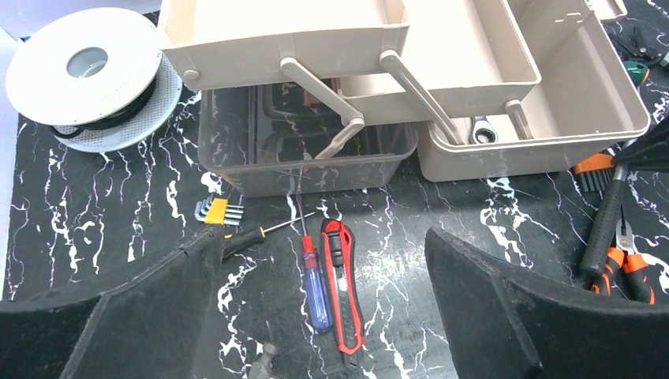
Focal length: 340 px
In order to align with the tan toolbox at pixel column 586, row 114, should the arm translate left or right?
right
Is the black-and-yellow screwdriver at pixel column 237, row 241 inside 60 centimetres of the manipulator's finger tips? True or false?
true
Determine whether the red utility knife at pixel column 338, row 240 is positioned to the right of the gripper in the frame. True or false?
true
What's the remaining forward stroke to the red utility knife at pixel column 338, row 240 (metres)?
0.123 metres
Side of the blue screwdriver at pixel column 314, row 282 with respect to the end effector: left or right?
left
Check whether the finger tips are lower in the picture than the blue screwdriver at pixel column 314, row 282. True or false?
false
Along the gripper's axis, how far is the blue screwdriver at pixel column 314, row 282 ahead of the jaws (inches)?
3.1 inches
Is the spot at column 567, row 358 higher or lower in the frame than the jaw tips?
lower
